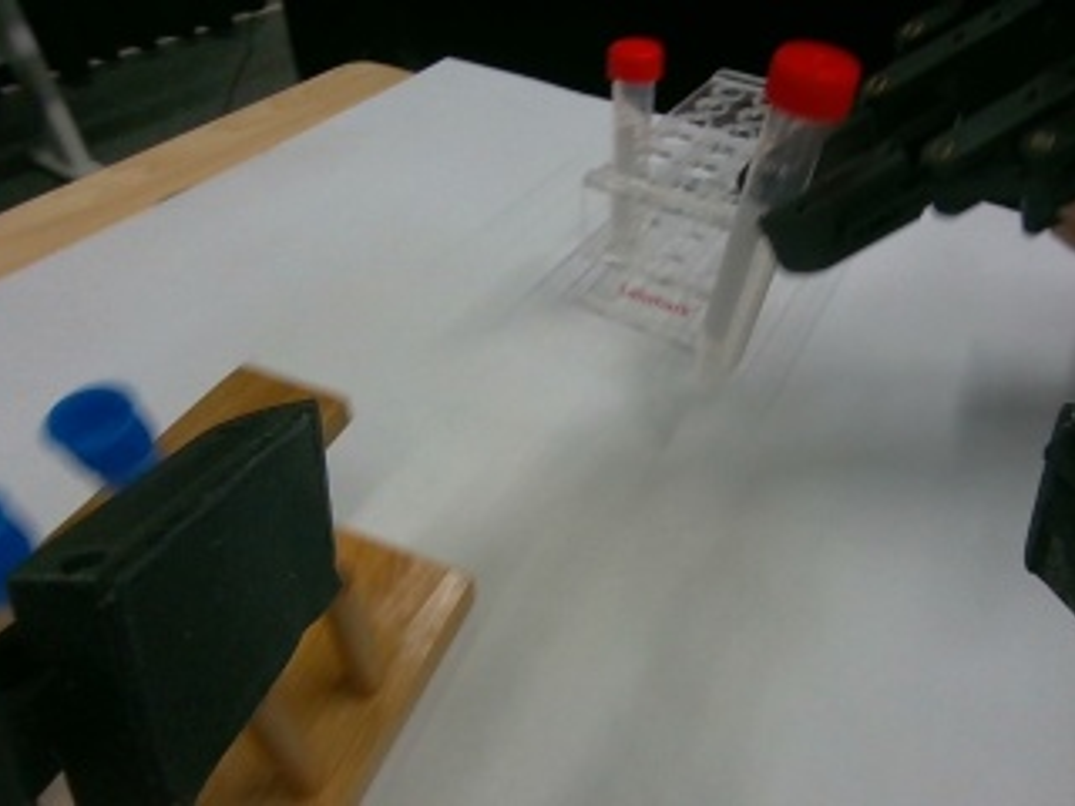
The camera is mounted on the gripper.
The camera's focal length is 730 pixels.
Q: Would a 4 centimetres slot accommodate the red cap at (818,72) widthwise?
A: Yes.
